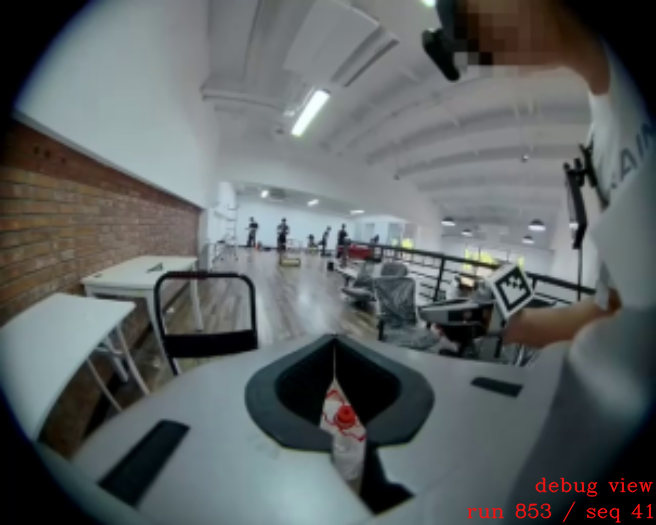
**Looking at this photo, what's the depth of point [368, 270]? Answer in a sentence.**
Measured from the camera, point [368, 270] is 2.64 meters away.

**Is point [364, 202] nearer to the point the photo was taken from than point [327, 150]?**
No

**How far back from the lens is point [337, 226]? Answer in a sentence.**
Point [337, 226] is at a depth of 5.02 meters.

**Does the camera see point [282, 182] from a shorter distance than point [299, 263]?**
Yes

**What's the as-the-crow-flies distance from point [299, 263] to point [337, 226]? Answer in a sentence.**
distance from point [299, 263] to point [337, 226] is roughly 1.72 meters

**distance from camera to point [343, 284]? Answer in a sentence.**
Point [343, 284] appears at a camera distance of 3.41 meters.

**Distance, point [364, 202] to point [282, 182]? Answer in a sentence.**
From point [364, 202] to point [282, 182] it is 2.33 meters.

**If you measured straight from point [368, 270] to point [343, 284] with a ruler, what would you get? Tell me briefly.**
Straight-line distance, point [368, 270] to point [343, 284]: 0.92 meters.

